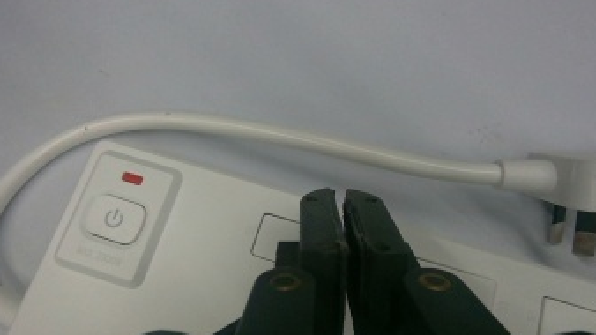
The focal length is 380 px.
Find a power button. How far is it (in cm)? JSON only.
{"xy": [113, 217], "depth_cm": 11.8}
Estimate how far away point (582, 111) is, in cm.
15.5
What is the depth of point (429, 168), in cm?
12.8
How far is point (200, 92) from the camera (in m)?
0.158
